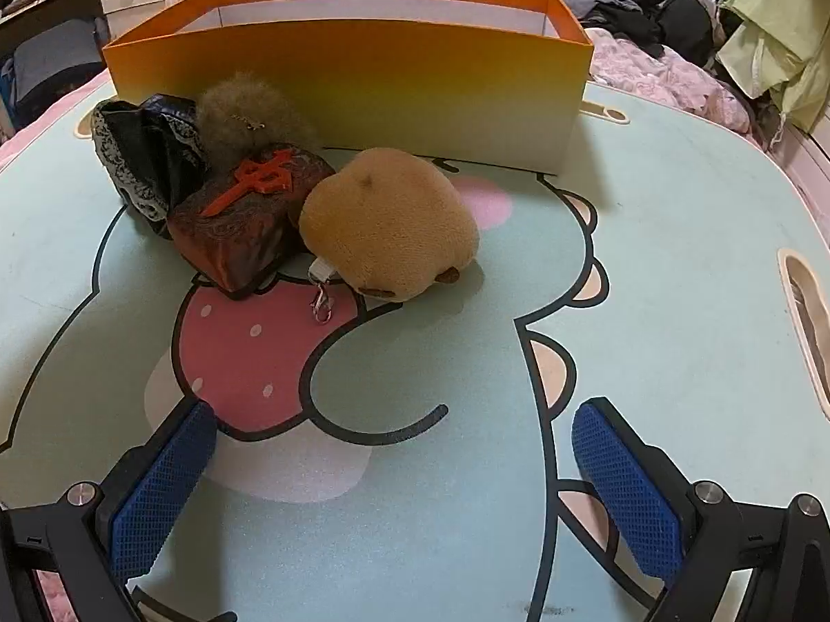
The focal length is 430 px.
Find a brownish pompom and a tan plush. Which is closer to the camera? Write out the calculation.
Brownish pompom: at (250, 109), depth ≈ 13.9 cm
Tan plush: at (388, 226), depth ≈ 11.8 cm
Comparison: 11.8 < 13.9
Closer to the camera: tan plush
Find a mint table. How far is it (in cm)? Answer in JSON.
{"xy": [706, 302], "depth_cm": 13.4}
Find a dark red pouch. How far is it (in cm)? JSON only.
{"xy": [250, 212], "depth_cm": 12.5}
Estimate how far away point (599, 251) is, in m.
0.15
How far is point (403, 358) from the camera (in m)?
0.12
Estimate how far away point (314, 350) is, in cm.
12.5
